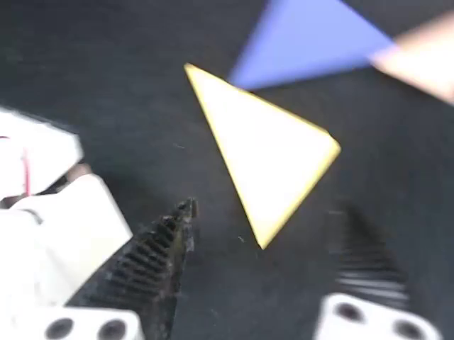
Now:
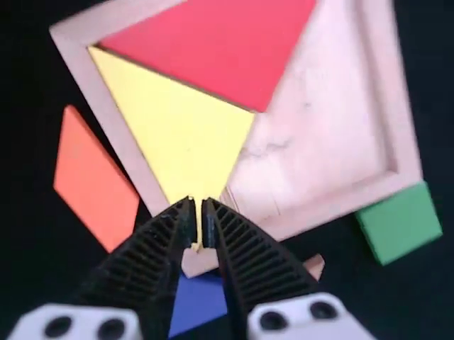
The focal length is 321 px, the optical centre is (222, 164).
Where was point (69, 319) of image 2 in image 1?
on the gripper
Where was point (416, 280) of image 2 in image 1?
out of view
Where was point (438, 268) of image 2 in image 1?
out of view
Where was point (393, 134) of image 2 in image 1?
out of view
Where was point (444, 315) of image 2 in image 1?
out of view
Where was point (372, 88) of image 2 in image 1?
out of view
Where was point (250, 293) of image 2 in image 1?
on the gripper
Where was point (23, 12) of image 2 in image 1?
out of view
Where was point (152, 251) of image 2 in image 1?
on the gripper
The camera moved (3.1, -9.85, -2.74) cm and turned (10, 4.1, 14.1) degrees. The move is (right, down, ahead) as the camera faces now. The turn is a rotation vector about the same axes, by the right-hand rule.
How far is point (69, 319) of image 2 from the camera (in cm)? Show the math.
Match in image 1: it moves with the camera, so can't triangulate
Depth by eye ≈ 7.2 cm
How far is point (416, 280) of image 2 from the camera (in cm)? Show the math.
Match in image 1: out of view, so can't triangulate
Depth by eye ≈ 19.1 cm
